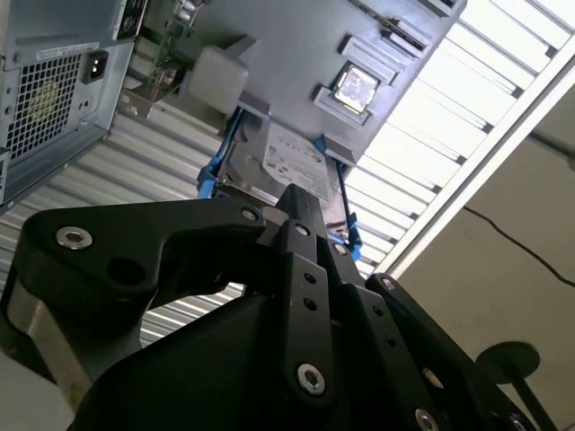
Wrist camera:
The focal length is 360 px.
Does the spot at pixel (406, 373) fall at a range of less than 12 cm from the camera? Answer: Yep
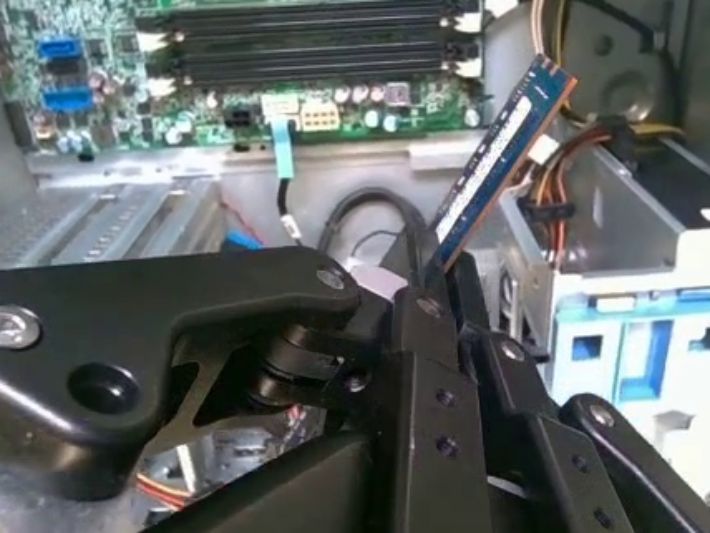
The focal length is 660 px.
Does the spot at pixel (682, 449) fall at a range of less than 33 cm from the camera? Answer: Yep
